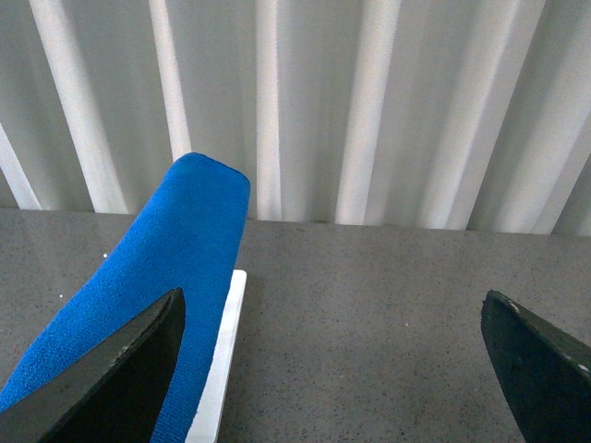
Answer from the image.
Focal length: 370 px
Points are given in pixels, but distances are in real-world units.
est. distance pixel (574, 127) to pixel (17, 195) ... 94.6 centimeters
pixel (574, 127) observed depth ... 55.6 centimeters
pixel (358, 186) depth value ... 63.1 centimeters
pixel (17, 195) camera range ... 66.7 centimeters
pixel (366, 173) camera depth ... 61.6 centimeters
pixel (302, 44) camera range ... 51.6 centimeters
sensor-to-pixel (132, 177) distance ... 65.4 centimeters
pixel (139, 90) depth estimate ... 59.0 centimeters
